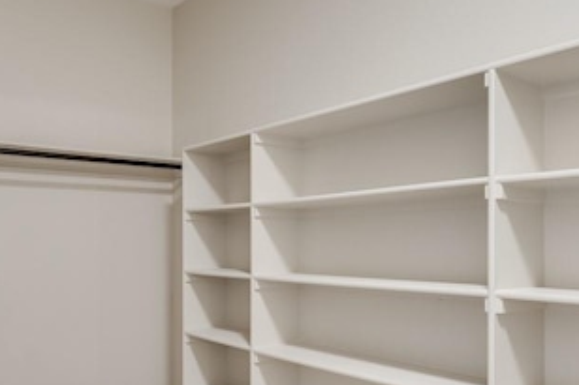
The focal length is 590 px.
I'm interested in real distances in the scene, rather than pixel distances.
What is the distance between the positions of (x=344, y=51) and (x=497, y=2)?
0.69 metres

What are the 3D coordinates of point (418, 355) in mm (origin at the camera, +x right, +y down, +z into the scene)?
(481, 617, 2217)

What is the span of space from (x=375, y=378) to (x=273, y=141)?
1128 millimetres

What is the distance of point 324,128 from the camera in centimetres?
251

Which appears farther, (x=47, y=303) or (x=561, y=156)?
(x=47, y=303)

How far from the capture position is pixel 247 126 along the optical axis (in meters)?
3.12

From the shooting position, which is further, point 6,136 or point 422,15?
point 6,136

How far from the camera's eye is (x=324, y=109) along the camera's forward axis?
241cm

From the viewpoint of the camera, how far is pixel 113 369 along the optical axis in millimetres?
3356

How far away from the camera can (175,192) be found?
3.68m

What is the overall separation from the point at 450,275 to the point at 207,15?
7.03ft

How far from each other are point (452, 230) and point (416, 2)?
2.85 ft

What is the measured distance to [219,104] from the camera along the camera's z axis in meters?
3.35

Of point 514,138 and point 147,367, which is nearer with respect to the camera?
point 514,138

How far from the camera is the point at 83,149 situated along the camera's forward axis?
3.37 metres

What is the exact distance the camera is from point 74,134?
334 cm

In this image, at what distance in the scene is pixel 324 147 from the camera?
2.66 meters

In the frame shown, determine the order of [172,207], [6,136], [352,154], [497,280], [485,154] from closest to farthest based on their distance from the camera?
[497,280], [485,154], [352,154], [6,136], [172,207]

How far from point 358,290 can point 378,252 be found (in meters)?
0.20

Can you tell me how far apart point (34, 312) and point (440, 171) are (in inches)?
88.7

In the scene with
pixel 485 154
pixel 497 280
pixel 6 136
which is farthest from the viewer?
pixel 6 136

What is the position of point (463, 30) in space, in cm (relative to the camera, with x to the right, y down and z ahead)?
(60, -56, 215)

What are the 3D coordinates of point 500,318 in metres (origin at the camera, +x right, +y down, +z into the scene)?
(0.60, 0.36, 1.69)
